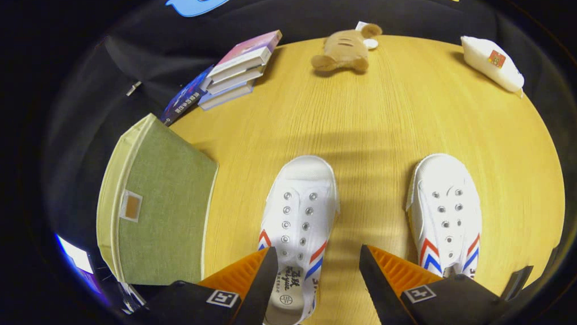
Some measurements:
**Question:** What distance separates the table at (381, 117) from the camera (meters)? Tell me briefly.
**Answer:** The table at (381, 117) lies at roughly 0.249 meters from the camera.

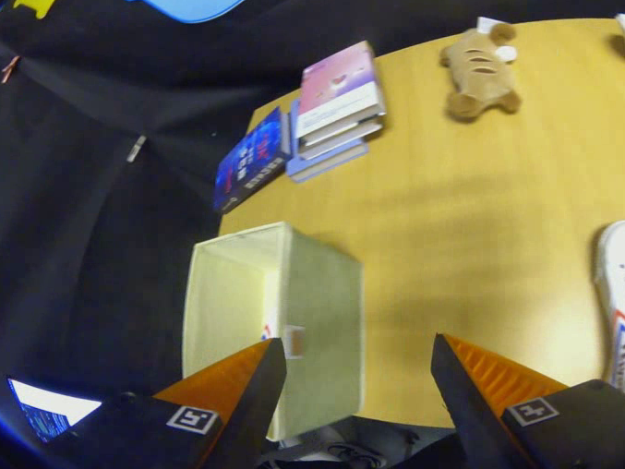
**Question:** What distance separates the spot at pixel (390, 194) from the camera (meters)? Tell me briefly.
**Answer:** The spot at pixel (390, 194) lies at roughly 0.448 meters from the camera.

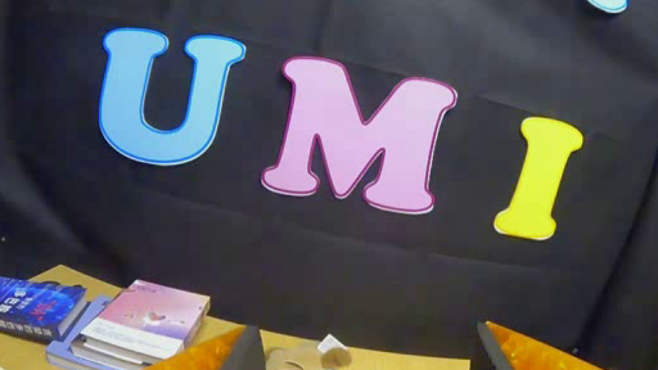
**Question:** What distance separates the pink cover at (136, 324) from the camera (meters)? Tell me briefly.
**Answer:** The pink cover at (136, 324) lies at roughly 0.608 meters from the camera.

